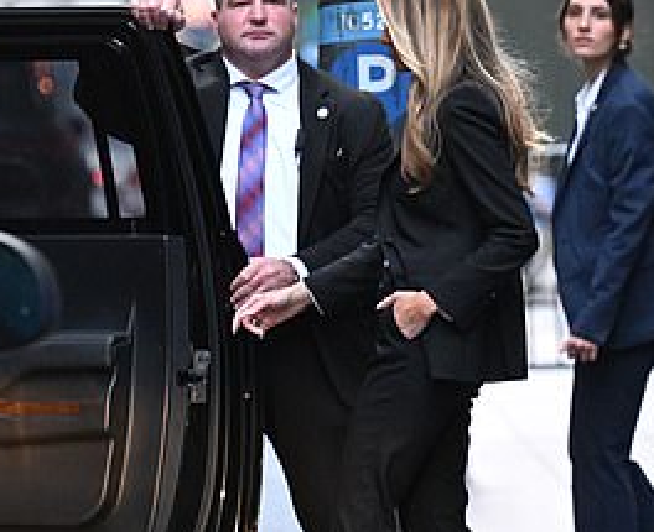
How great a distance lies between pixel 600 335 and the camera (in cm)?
1845

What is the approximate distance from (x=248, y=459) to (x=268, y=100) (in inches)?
45.4

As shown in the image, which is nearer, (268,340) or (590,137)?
(268,340)

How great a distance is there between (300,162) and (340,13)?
117 inches

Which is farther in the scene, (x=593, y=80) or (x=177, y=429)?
(x=593, y=80)

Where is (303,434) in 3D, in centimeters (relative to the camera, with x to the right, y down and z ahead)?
(-6, 41, 1563)

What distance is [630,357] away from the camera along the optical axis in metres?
18.8

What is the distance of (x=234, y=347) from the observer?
15042mm

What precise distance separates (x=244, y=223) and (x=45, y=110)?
2386cm

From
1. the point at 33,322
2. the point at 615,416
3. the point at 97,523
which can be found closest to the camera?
the point at 33,322

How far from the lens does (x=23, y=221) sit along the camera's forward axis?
15.0 m

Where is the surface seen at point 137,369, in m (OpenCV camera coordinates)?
(-0.44, 0.24, 14.80)

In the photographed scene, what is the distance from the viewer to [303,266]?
15.3 metres

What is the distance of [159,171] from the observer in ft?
48.3

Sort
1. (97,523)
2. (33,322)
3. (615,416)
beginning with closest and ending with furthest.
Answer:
(33,322), (97,523), (615,416)

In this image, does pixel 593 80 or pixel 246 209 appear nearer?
pixel 246 209

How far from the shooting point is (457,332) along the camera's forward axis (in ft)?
48.9

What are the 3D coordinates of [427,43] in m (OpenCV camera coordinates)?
(0.23, -0.52, 14.98)

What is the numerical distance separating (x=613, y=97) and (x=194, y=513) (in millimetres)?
4497

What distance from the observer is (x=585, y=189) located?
19.0 metres

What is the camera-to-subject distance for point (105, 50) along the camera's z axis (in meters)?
14.4

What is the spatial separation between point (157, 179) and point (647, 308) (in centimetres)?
422

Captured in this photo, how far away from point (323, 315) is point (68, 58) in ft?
4.26
